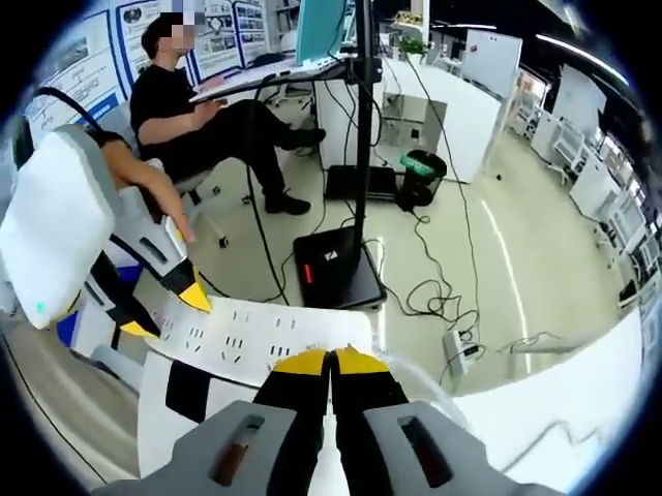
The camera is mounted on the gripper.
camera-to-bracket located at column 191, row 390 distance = 0.141 meters
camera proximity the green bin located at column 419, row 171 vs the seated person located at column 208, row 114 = The seated person
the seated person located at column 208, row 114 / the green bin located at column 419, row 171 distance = 1.001 meters
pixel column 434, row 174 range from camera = 1.072 meters
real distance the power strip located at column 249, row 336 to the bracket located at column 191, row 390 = 0.087 meters
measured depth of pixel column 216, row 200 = 1.437 meters
